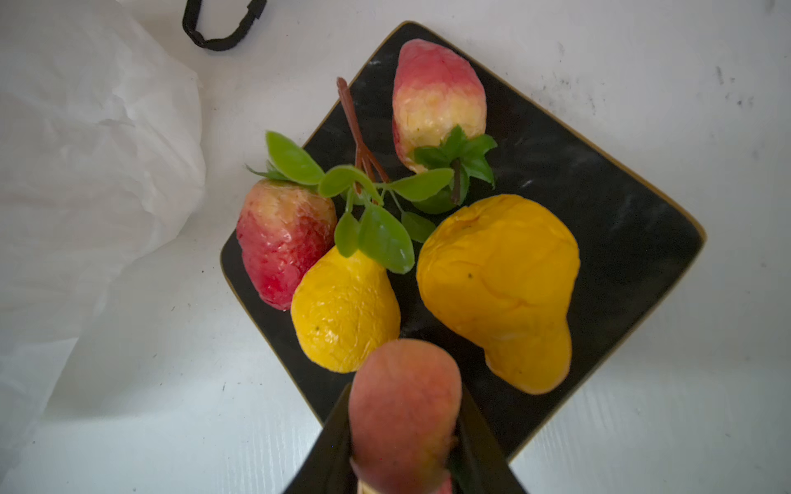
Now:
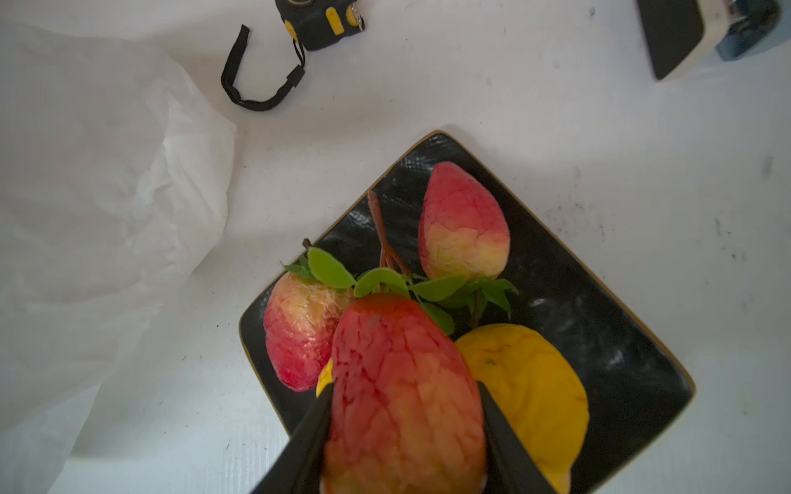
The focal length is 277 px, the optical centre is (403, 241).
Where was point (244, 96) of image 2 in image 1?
[206, 37]
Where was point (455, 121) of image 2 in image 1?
[426, 20]
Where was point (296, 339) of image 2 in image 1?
[270, 243]
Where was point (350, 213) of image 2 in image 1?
[323, 127]
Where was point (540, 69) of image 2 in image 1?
out of view
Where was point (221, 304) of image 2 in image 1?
[204, 250]
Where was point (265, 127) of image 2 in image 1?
[232, 66]
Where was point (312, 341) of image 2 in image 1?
[286, 242]
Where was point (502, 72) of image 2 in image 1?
out of view
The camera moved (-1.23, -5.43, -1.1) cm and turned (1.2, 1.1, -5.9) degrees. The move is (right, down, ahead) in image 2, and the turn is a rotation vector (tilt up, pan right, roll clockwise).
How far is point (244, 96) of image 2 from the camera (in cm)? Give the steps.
Same point in image 1: (206, 37)
Lens distortion: small, but non-square pixels can throw off triangulation
Estimated depth ~ 25.8 cm
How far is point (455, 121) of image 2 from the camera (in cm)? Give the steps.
Same point in image 1: (426, 20)
Lens distortion: small, but non-square pixels can throw off triangulation
Estimated depth ~ 20.9 cm
